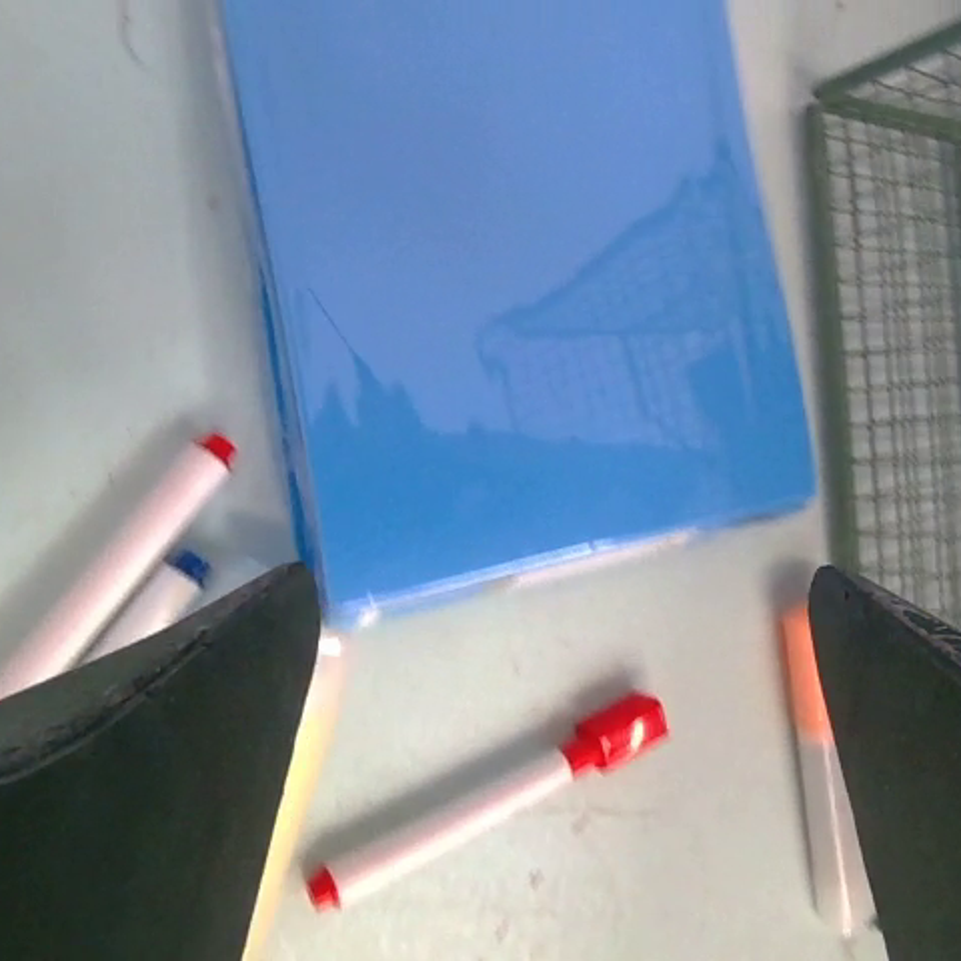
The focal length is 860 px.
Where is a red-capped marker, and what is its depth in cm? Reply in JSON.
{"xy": [623, 729], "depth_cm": 23.9}
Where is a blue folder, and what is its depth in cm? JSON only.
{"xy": [535, 371], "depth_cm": 21.6}
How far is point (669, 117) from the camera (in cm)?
25.0
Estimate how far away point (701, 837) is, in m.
0.27
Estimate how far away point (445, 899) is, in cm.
22.0
